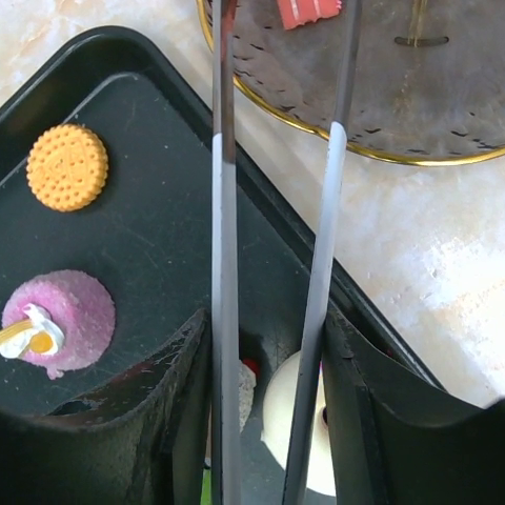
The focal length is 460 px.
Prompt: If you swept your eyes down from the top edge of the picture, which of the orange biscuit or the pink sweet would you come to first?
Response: the orange biscuit

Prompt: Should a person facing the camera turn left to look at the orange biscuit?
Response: no

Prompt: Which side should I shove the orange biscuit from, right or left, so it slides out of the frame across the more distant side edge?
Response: left

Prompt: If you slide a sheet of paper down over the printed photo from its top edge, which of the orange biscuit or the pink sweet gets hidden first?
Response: the orange biscuit

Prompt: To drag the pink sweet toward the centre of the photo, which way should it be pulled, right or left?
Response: right

